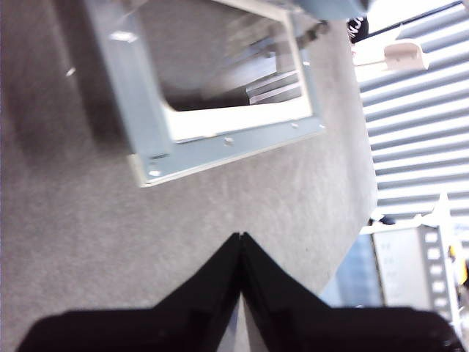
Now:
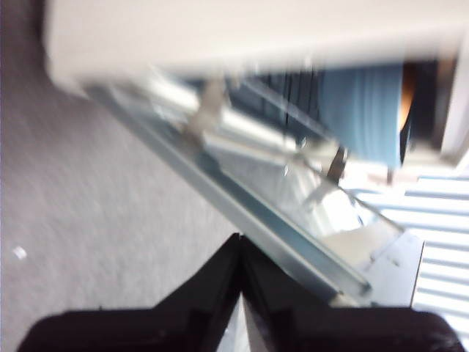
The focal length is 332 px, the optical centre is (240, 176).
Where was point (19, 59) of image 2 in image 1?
out of view
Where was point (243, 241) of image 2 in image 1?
on the gripper
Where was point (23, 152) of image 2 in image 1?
out of view
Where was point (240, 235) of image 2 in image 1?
on the gripper
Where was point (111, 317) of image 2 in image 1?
on the gripper
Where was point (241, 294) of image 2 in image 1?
on the gripper
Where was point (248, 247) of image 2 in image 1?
on the gripper
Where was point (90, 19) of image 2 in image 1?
out of view
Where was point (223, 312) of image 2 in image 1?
on the gripper
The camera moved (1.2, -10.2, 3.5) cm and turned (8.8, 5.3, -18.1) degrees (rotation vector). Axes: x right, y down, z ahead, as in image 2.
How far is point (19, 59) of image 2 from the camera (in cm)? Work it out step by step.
In image 1: out of view, so can't triangulate
Estimated depth ≈ 16.4 cm
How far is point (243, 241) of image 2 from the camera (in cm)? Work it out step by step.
In image 1: it moves with the camera, so can't triangulate
Estimated depth ≈ 11.9 cm
